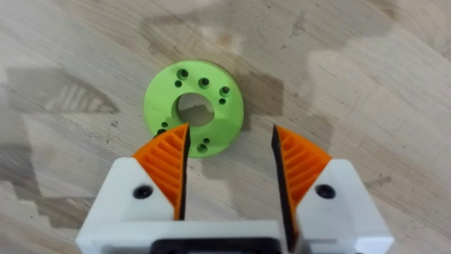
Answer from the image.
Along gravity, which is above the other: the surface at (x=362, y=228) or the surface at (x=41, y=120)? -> the surface at (x=362, y=228)
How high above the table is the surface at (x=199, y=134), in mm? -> 16 millimeters
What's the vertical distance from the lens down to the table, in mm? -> 235 millimeters
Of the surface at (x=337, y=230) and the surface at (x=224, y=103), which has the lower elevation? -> the surface at (x=224, y=103)
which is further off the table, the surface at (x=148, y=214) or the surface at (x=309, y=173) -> the surface at (x=148, y=214)
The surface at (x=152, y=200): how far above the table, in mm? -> 163 millimeters
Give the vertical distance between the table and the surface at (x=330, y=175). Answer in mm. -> 149 millimeters
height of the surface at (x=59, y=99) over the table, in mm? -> 0 millimeters
